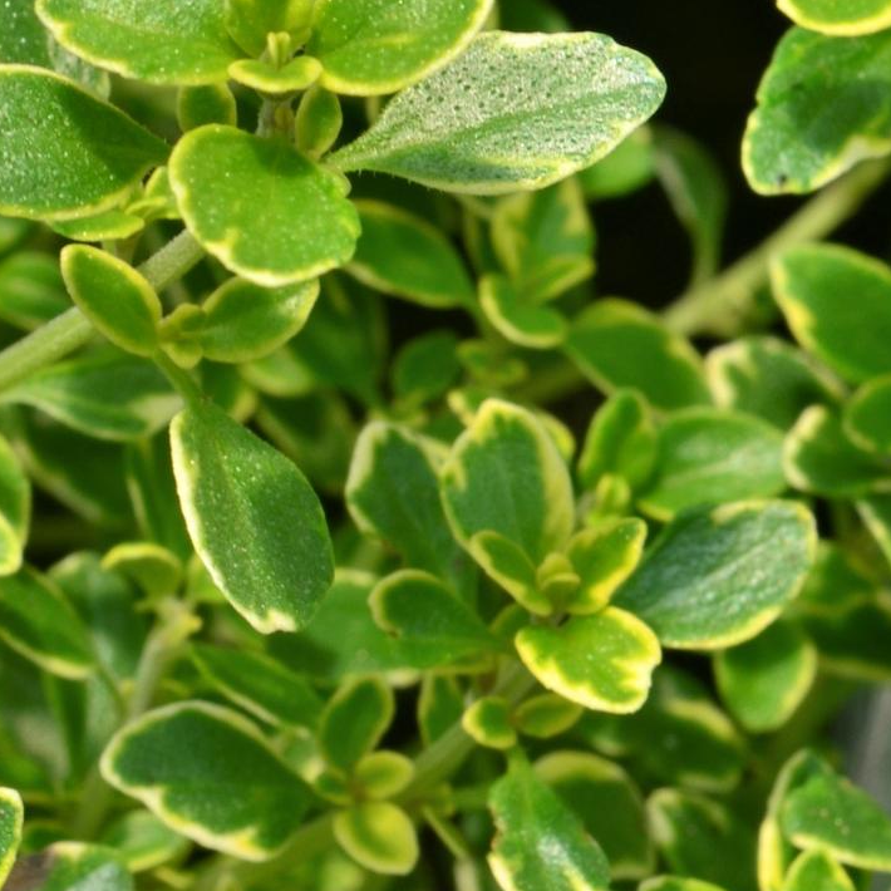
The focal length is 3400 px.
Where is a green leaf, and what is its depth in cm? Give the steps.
Position in the image: (511, 113)
Edges: (330, 161), (659, 77)
Size in the image = √((659 − 330)² + (161 − 77)²) = 340 px
Physical size ≈ 1.2 cm
Distance = focal length × physical size / size in the image = 3400 × 1.2 / 340 = 12.0 cm
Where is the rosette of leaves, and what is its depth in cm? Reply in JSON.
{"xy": [271, 57], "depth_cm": 11.6}
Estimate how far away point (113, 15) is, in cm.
11.6
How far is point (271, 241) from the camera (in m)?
0.11
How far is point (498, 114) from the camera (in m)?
0.12
